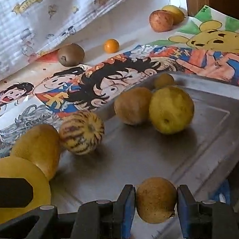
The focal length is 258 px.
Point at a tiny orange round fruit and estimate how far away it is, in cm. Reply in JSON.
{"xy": [111, 45], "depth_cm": 54.2}
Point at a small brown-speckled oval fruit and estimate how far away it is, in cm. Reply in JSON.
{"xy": [156, 204], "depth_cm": 13.0}
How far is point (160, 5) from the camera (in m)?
0.693
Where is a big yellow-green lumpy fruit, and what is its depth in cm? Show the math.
Position in the image: (171, 109)
Edge pixels: (171, 86), (171, 133)
Size in the image = 133 - 86 = 47 px
Actual size ≈ 5.1 cm
Depth = focal length · actual size / size in the image = 258 · 5.1 / 47 = 28.0 cm
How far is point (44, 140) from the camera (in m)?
0.241
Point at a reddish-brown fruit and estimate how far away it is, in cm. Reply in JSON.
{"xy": [161, 20], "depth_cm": 61.4}
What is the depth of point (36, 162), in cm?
23.0
